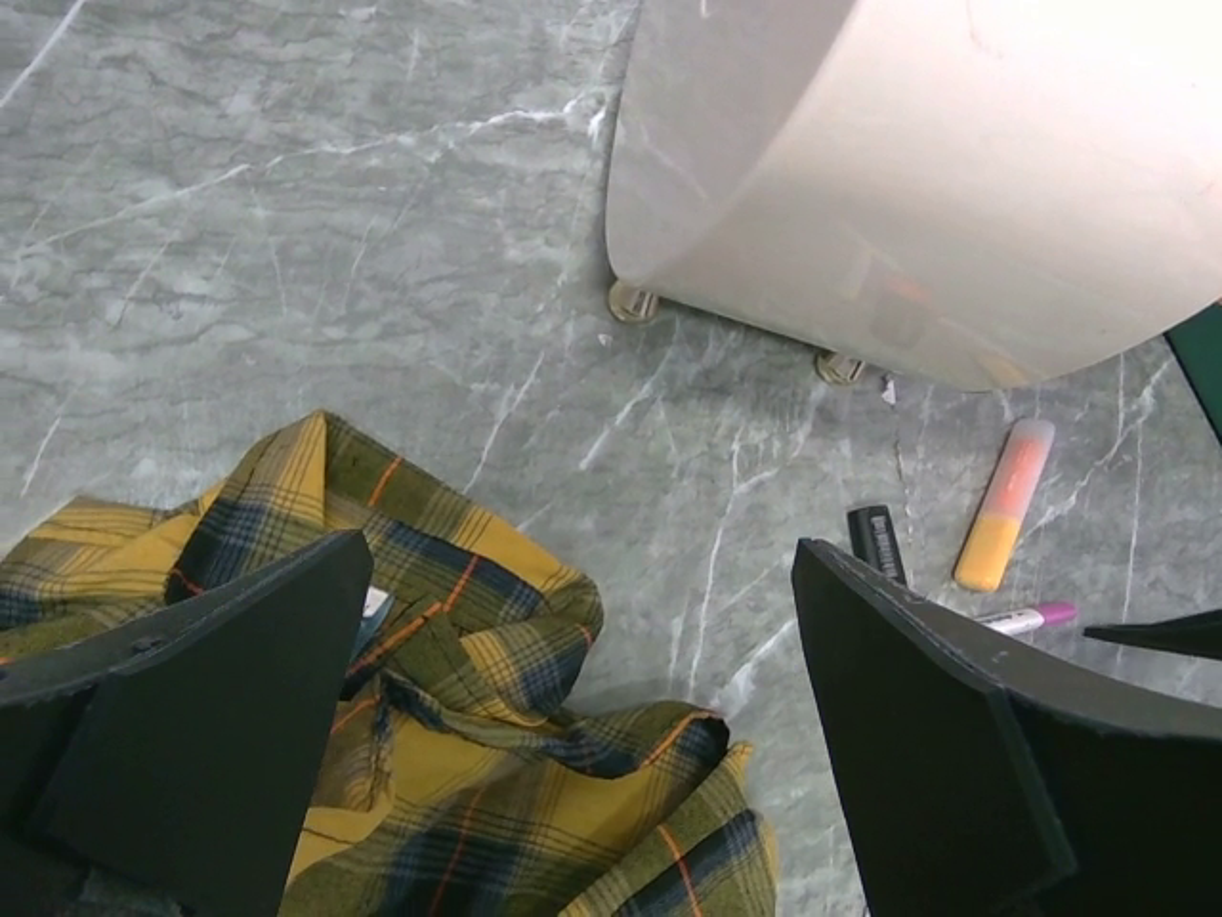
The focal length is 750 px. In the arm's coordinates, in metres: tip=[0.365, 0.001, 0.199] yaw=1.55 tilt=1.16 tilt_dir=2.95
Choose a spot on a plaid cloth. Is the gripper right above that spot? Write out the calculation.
Plaid cloth: pixel (468, 797)
Going straight down, the gripper lands at: (447, 597)
Error right in the image ≈ 0.015 m
Error up in the image ≈ -0.075 m
Image right, in the arm's axes = (cos(yaw), sin(yaw)) = (cos(1.55), sin(1.55)) = (0.021, 1.000)
Image up, in the arm's axes = (-sin(yaw), cos(yaw)) = (-1.000, 0.021)
Move = error right · image right + error up · image up = 0.015 · (0.021, 1.000) + (-0.075) · (-1.000, 0.021) = (0.075, 0.013) m
Goal = tip + move = (0.365, 0.001) + (0.075, 0.013) = (0.440, 0.014) m
Length of the move = √(0.075² + 0.013²) = 0.076 m
Lined up (within 0.02 m)? 0.076 ≥ 0.02, so no
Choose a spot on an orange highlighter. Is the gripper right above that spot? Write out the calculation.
Orange highlighter: pixel (1012, 488)
Going straight down, the gripper lands at: (447, 597)
Error right in the image ≈ 0.323 m
Error up in the image ≈ 0.076 m
Image right, in the arm's axes = (cos(yaw), sin(yaw)) = (cos(1.55), sin(1.55)) = (0.021, 1.000)
Image up, in the arm's axes = (-sin(yaw), cos(yaw)) = (-1.000, 0.021)
Move = error right · image right + error up · image up = 0.323 · (0.021, 1.000) + 0.076 · (-1.000, 0.021) = (-0.069, 0.325) m
Goal = tip + move = (0.365, 0.001) + (-0.069, 0.325) = (0.296, 0.326) m
Length of the move = √((-0.069)² + 0.325²) = 0.332 m
Lined up (within 0.02 m)? 0.332 ≥ 0.02, so no
